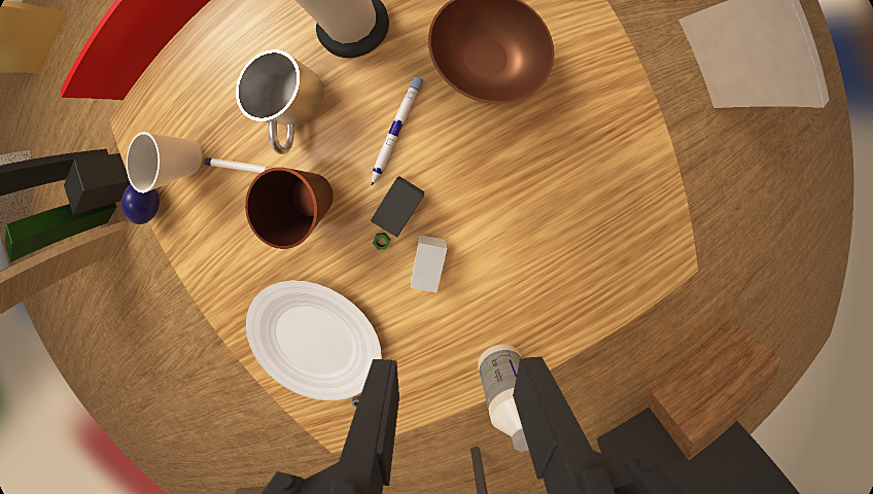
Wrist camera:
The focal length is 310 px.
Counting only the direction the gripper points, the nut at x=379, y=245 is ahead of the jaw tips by 28.3 cm.
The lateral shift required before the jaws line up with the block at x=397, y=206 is 4.8 cm left.
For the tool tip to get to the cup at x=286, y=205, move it 19.2 cm left, 2.7 cm up and 26.5 cm forward.
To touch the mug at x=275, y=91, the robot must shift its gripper 21.2 cm left, 17.6 cm up and 28.2 cm forward.
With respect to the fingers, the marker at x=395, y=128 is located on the left.
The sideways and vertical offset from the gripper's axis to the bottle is 7.5 cm right and 19.7 cm down.
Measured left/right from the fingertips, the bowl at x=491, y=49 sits 6.3 cm right.
